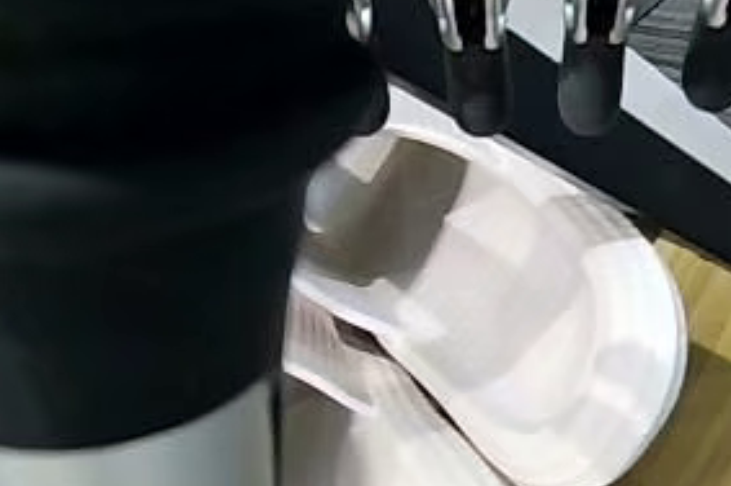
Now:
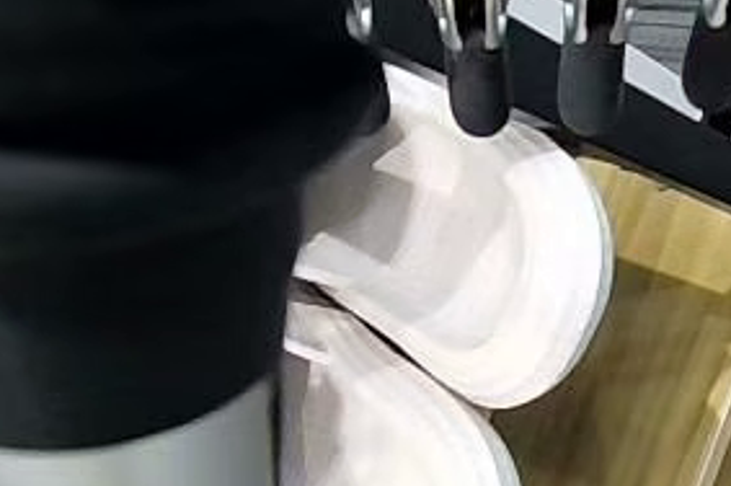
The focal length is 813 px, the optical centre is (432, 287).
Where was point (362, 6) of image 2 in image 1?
on the gripper
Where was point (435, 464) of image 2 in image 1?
out of view
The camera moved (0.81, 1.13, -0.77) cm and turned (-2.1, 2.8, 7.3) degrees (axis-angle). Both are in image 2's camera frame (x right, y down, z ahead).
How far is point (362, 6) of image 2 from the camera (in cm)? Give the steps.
Match in image 1: it moves with the camera, so can't triangulate
Estimated depth ~ 21.3 cm
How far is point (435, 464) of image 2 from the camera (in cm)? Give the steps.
Match in image 1: out of view, so can't triangulate
Estimated depth ~ 26.7 cm
